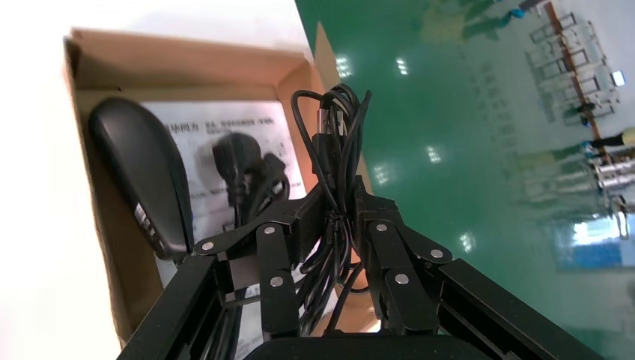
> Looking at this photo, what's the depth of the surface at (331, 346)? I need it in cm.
Estimated at 6.4 centimeters.
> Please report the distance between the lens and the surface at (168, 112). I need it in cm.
That's 25.2 centimeters.
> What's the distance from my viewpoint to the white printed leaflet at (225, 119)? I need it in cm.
Its depth is about 28.4 centimeters.
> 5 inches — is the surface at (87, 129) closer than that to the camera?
no
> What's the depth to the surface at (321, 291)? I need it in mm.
137 millimeters, roughly.
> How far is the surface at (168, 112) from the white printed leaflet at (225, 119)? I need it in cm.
approx 4.7 centimeters
